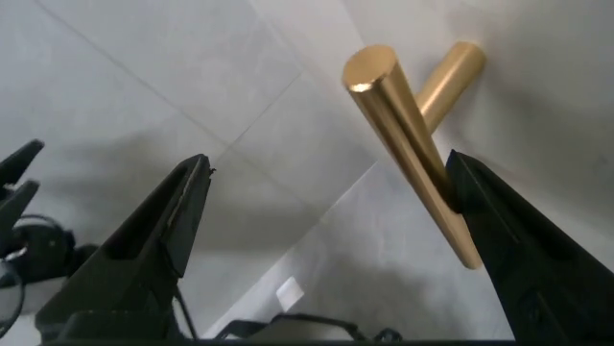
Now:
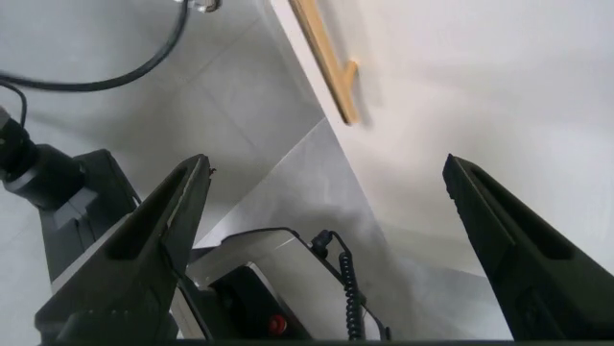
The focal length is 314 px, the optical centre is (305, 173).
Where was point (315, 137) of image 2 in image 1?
[368, 183]
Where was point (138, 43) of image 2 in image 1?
[167, 124]
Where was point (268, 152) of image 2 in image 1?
[316, 201]
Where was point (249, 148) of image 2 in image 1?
[296, 201]
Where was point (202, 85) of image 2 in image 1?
[240, 150]
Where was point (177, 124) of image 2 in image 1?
[216, 191]
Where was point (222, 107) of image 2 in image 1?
[262, 167]
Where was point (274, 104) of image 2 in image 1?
[321, 154]
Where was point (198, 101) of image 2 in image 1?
[236, 167]
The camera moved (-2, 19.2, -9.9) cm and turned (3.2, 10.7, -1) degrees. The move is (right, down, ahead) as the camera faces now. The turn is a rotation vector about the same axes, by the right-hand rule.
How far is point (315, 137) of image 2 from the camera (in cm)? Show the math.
Match in image 1: (368, 183)
Lens distortion: small
With the camera's turn undone = (368, 183) rotated by (-3.2, -10.7, 1) degrees = (308, 201)
Shift in y = 201 − 137 = 64 px
Pixels from centre = 201 − 173 = 28 px
Depth = (focal length × move down − pixels from centre × move ahead) / shift = (314 × 19.2 − 28 × (-9.9)) / 64 = (6028.8 − (-277.2)) / 64 = 6306 / 64 = 98.5 cm
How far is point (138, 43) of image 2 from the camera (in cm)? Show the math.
Match in image 1: (167, 124)
Lens distortion: small
With the camera's turn undone = (167, 124) rotated by (-3.2, -10.7, 1) degrees = (92, 134)
Shift in y = 134 − 43 = 91 px
Pixels from centre = 134 − 173 = -39 px
Depth = (focal length × move down − pixels from centre × move ahead) / shift = (314 × 19.2 − (-39) × (-9.9)) / 91 = (6028.8 − 386.1) / 91 = 5642.7 / 91 = 62.0 cm
